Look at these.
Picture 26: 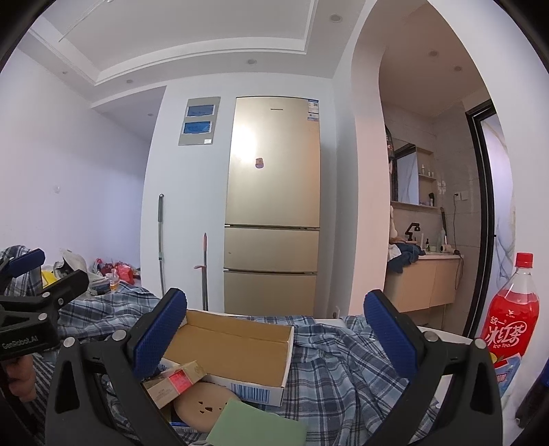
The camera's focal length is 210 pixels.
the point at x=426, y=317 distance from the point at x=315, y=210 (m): 1.800
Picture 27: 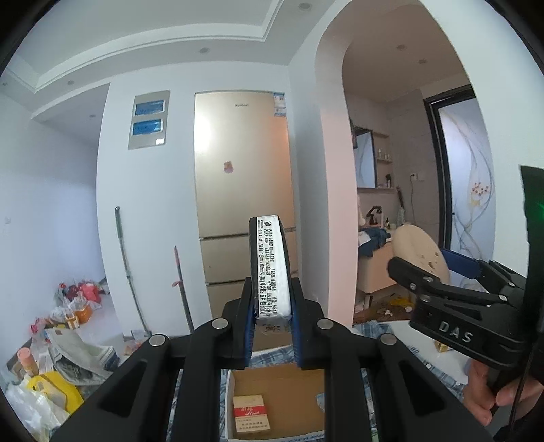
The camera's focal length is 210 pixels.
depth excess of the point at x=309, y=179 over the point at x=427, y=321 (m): 1.413
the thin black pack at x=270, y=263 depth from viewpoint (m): 0.107
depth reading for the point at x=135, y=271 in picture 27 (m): 1.394
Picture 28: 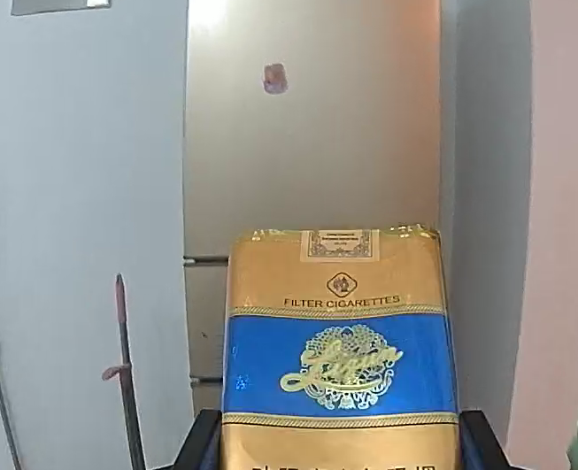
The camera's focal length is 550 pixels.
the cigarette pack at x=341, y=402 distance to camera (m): 0.106
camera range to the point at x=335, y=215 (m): 1.078
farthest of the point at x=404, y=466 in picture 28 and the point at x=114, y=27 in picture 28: point at x=114, y=27 in picture 28
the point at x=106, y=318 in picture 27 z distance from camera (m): 1.681
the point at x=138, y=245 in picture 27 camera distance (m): 1.385
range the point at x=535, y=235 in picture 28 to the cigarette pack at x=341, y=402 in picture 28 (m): 1.245
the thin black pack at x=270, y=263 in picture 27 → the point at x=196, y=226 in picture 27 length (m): 1.506
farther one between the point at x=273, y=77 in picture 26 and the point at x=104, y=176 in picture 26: point at x=104, y=176 in picture 26
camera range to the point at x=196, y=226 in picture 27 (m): 1.500
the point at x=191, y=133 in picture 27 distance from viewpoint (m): 1.413
